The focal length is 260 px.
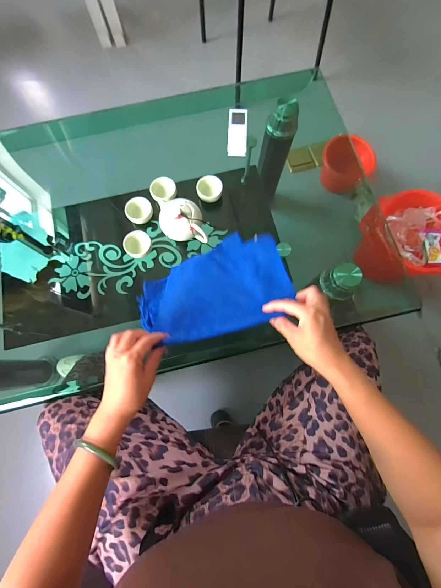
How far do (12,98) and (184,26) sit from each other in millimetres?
930

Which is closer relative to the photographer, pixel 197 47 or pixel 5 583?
pixel 5 583

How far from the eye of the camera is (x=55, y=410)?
1.570 ft

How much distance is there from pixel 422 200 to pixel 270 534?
964 mm

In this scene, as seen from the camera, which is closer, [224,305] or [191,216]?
[224,305]

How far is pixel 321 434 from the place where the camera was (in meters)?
0.43

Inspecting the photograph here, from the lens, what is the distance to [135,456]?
1.419 ft

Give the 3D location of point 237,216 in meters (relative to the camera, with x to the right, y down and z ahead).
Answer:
(0.053, -0.251, 0.842)

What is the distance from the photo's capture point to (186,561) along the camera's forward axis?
8.72 inches

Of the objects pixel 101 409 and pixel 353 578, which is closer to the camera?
pixel 353 578

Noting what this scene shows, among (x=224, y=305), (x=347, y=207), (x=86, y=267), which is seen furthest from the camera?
(x=347, y=207)

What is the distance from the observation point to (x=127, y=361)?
0.35 meters

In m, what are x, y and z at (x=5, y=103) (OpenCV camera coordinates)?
(-1.073, -0.951, 1.301)

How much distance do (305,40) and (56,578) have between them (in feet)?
6.62

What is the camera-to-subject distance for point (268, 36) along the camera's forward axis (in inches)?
52.73

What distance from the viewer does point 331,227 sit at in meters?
1.11

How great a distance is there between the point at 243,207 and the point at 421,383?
1.02m

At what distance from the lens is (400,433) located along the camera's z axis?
294mm

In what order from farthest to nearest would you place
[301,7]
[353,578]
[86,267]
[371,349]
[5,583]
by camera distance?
[301,7] > [86,267] > [371,349] > [5,583] > [353,578]

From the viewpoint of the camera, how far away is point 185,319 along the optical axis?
44.6 centimetres

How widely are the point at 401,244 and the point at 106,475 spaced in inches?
36.91

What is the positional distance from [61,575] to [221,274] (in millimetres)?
424

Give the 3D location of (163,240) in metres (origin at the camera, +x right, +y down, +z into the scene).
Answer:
(-0.167, -0.157, 0.757)
